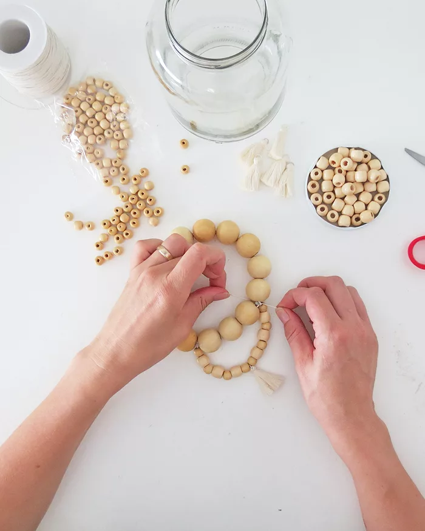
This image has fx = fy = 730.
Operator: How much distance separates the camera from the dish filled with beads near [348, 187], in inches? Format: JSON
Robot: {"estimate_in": 23.8}
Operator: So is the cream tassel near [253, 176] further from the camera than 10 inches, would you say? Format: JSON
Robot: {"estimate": true}
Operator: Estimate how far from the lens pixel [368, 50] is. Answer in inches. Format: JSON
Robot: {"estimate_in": 24.8}
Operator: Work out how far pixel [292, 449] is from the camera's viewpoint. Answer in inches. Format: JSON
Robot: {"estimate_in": 23.8}
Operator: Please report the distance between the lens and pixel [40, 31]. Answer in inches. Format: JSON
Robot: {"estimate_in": 22.9}
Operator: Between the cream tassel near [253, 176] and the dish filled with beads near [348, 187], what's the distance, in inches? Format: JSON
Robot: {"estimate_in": 3.1}
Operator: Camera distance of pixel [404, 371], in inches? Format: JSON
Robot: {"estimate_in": 24.1}
